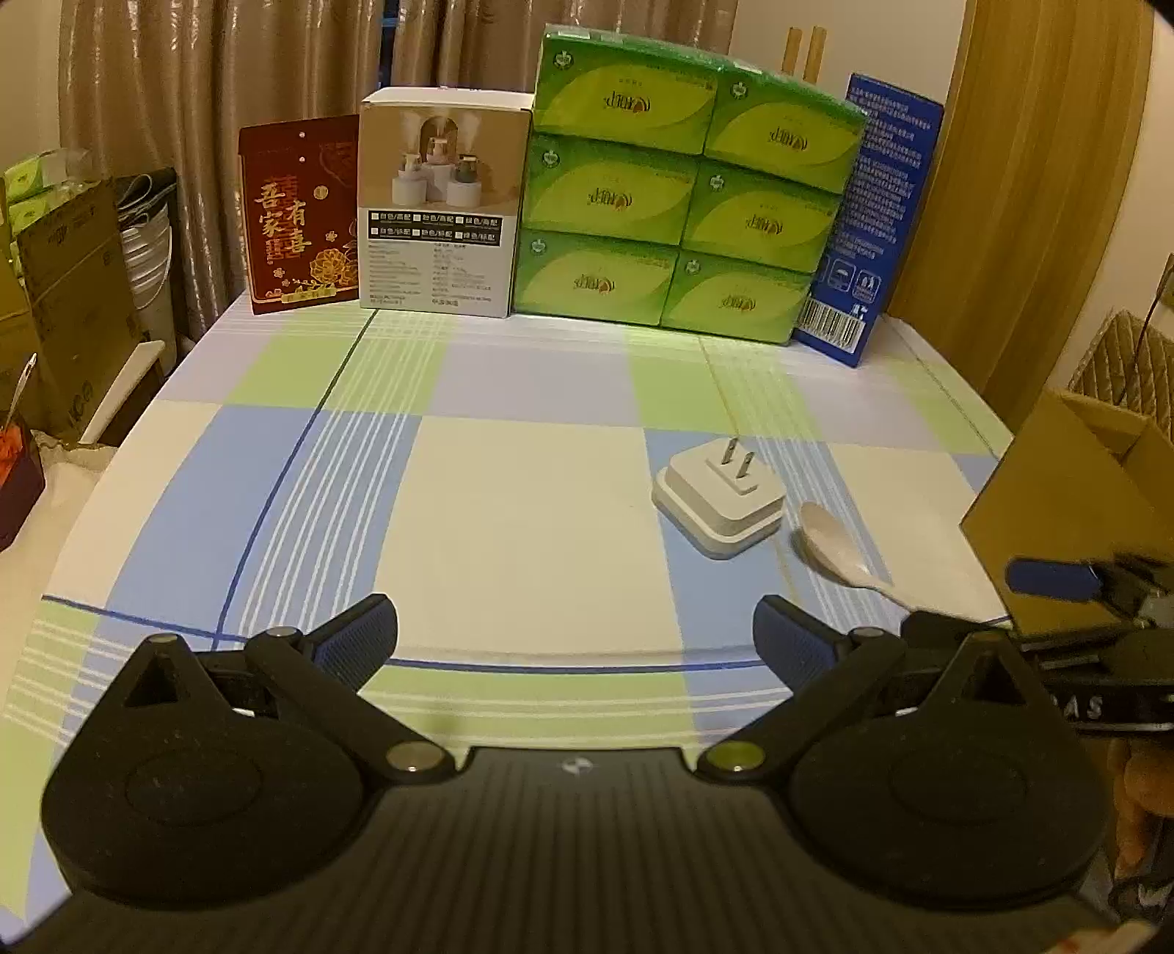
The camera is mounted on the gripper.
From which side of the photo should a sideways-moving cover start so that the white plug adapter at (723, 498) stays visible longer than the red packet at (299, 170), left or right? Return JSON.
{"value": "left"}

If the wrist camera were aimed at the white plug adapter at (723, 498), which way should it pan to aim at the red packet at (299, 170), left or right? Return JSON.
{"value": "left"}

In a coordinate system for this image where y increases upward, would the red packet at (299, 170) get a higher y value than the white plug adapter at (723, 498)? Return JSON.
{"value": "yes"}

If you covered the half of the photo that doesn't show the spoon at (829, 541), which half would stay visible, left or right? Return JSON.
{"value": "right"}

